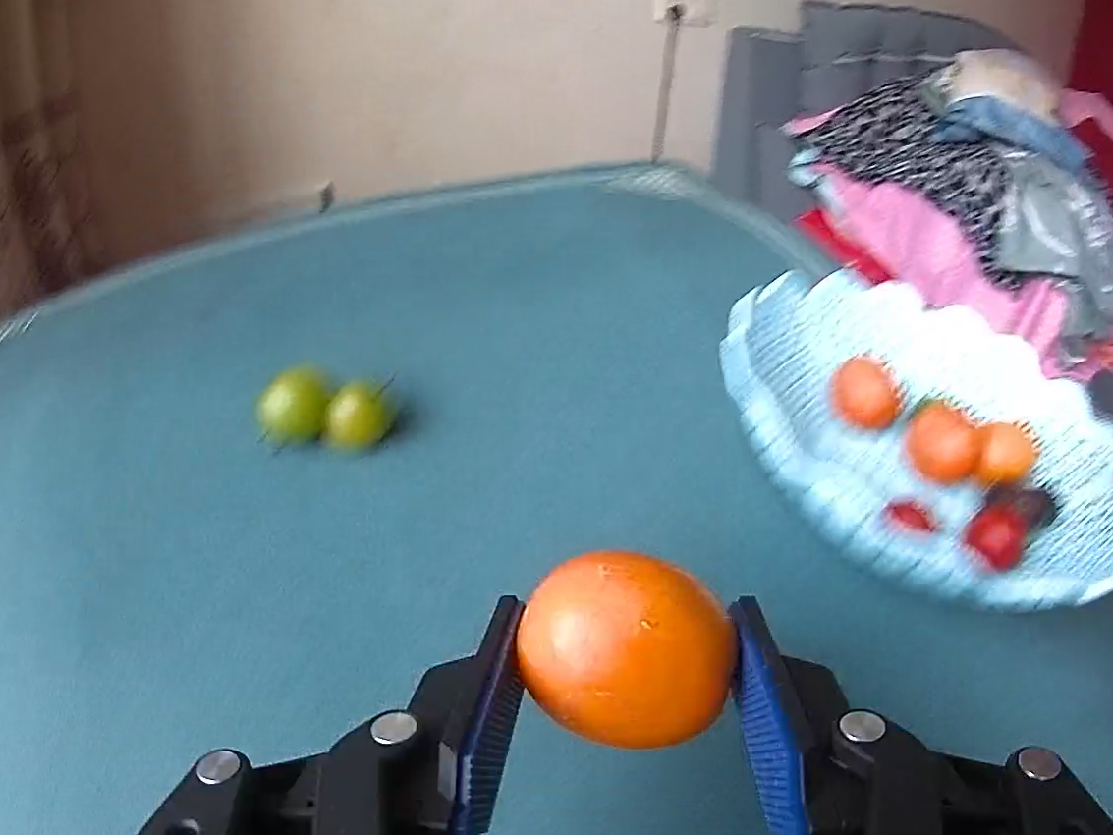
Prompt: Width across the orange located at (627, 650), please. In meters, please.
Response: 0.038 m.

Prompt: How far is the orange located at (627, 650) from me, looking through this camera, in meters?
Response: 0.094 m.

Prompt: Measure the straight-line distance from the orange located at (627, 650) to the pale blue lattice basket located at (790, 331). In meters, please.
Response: 0.233 m.

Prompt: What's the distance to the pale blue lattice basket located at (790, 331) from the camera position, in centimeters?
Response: 29.0 cm.

